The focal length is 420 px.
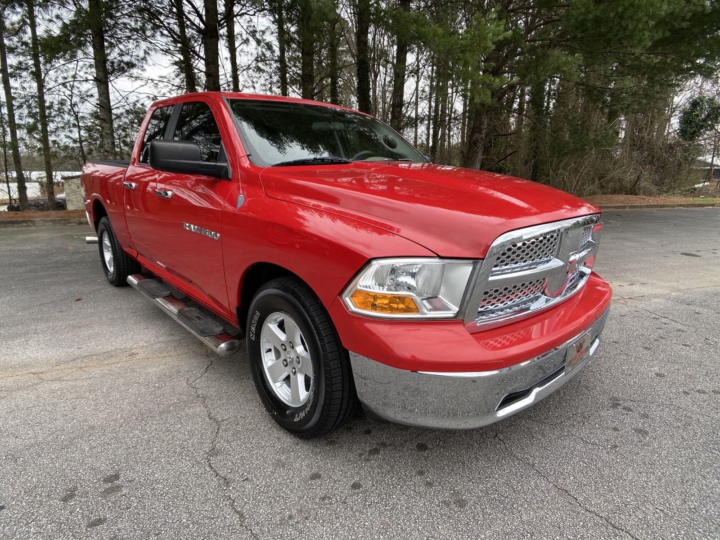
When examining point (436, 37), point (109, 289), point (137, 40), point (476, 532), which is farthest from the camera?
point (137, 40)

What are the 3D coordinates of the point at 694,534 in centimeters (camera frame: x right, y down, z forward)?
(136, 107, 171)

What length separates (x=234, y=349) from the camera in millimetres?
2523

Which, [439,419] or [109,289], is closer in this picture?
[439,419]

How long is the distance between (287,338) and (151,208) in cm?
195

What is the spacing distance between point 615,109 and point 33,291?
1226 cm

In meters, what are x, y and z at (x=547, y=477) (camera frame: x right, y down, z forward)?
(0.89, 0.99, 2.01)

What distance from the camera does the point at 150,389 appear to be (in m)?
2.73

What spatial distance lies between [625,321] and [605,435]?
6.86 feet

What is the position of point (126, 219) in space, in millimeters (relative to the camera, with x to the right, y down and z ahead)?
(-2220, -477, 4000)

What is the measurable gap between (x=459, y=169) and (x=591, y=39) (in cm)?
720

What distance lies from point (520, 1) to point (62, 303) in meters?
10.5

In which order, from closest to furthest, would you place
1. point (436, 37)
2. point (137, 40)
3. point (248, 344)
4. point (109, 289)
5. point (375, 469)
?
point (375, 469) → point (248, 344) → point (109, 289) → point (436, 37) → point (137, 40)

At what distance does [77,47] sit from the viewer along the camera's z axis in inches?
333

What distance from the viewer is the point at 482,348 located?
1.70 meters

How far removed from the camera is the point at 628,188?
1806 cm

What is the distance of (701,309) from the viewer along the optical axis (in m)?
4.39

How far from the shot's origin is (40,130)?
994cm

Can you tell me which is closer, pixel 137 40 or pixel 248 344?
pixel 248 344

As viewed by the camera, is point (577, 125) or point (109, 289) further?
point (577, 125)

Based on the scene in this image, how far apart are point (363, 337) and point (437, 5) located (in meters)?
10.1

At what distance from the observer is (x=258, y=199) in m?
2.31

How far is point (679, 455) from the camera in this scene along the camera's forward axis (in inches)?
85.4
